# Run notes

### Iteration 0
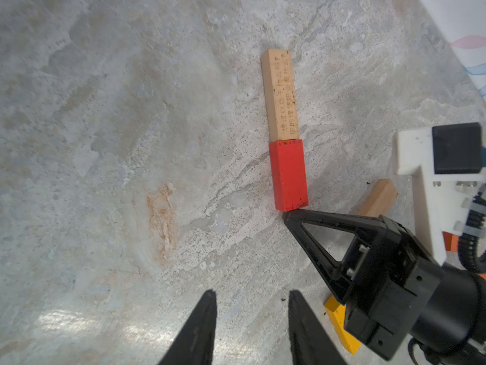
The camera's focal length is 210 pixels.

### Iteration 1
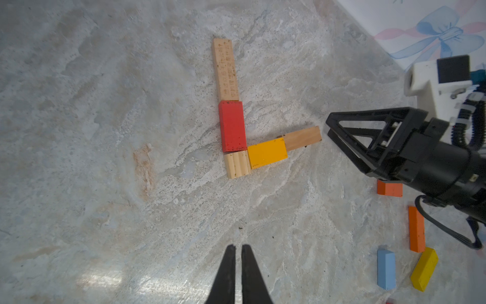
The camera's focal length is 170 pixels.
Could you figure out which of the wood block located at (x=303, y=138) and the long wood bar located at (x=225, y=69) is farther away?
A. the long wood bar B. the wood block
B
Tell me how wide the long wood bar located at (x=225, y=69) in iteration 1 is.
2.7 cm
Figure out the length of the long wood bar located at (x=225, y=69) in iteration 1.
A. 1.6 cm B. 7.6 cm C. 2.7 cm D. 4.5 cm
B
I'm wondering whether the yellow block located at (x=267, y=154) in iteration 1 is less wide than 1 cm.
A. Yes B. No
B
